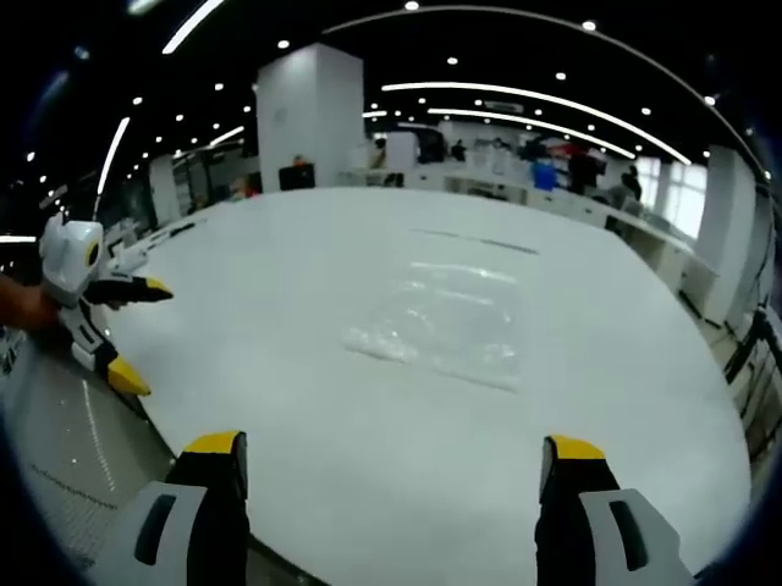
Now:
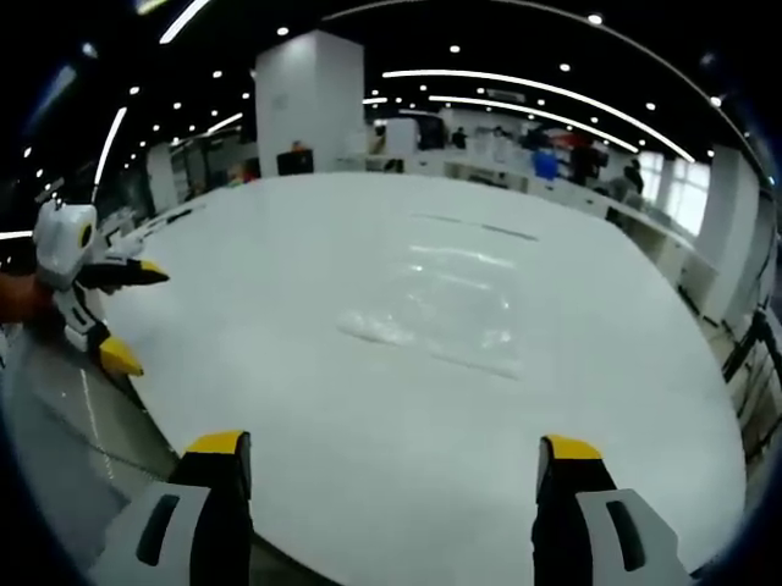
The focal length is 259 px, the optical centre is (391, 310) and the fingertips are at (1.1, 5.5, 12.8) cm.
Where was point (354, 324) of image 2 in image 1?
[360, 341]
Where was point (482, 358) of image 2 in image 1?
[484, 372]
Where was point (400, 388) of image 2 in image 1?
[404, 403]
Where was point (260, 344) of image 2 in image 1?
[263, 361]
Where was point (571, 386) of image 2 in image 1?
[571, 396]
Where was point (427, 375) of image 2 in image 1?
[431, 390]
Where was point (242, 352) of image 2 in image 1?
[245, 368]
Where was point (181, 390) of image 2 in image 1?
[183, 403]
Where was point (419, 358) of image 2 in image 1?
[422, 374]
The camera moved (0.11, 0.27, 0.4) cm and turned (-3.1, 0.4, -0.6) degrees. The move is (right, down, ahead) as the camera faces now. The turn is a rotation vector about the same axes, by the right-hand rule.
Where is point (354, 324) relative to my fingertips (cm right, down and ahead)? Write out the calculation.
Match in image 1: (360, 341)
Lens distortion: small
Corrected for the turn = (360, 341) rotated by (3.1, -0.4, 0.6) degrees = (358, 327)
Disparity in x = 358 - 354 = 4 px, too small to triangulate
Depth by eye: about 25.7 cm
Right of the camera = (x - centre x) * depth / focal length = (354 - 391) * 25.7 / 259 = -3.7 cm
Down from the camera = (y - centre y) * depth / focal length = (324 - 310) * 25.7 / 259 = 1.4 cm
Offset = (right, down, depth) - fingertips = (-3.7, 1.4, 25.7) - (1.1, 5.5, 12.8) = (-4.8, -4.1, 12.9) cm
Would closing now pinch that exact spot? no
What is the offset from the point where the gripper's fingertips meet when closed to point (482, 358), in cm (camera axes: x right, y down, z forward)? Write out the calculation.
Match in image 1: (484, 372)
Lens distortion: small
Corrected for the turn = (484, 372) rotated by (3.1, -0.4, 0.6) degrees = (480, 358)
Disparity in x = 480 - 482 = -2 px, too small to triangulate
Depth by eye: about 22.2 cm
Right of the camera: about 8.2 cm
Down from the camera: about 4.3 cm
Offset = (right, down, depth) - fingertips = (8.2, 4.3, 22.2) - (1.1, 5.5, 12.8) = (7.1, -1.2, 9.4) cm
Would closing now pinch that exact spot? no
